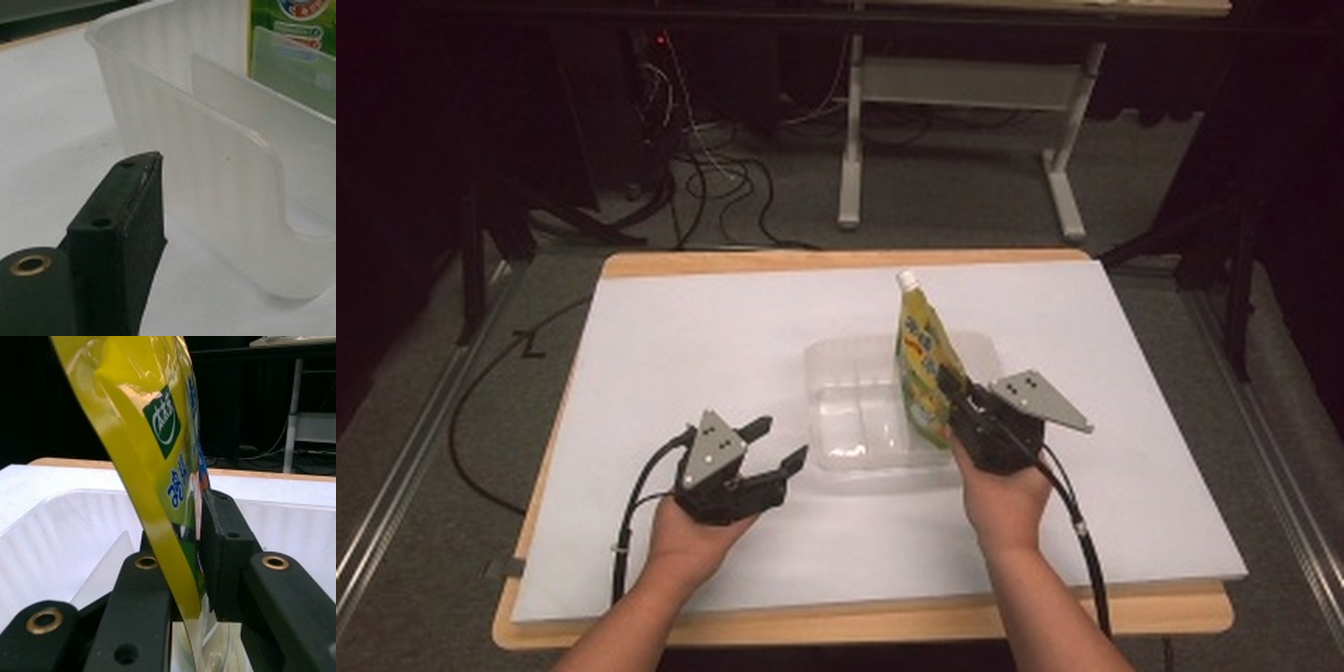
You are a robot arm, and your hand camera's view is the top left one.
The real-world distance between the point at 130,280 and the point at 57,90 is approximately 296 millimetres.
The point at 25,158 lies at roughly 285 millimetres from the camera.
The image puts the point at 130,280 at a depth of 77 millimetres.
The camera depth at the point at 163,67 is 249 millimetres.
The point at 57,90 is more remote from the camera than the point at 177,14 by 106 millimetres.
Of the point at 203,211 and the point at 69,13, the shallower in depth is the point at 203,211.
The point at 203,211 and the point at 25,158 are 134 millimetres apart.
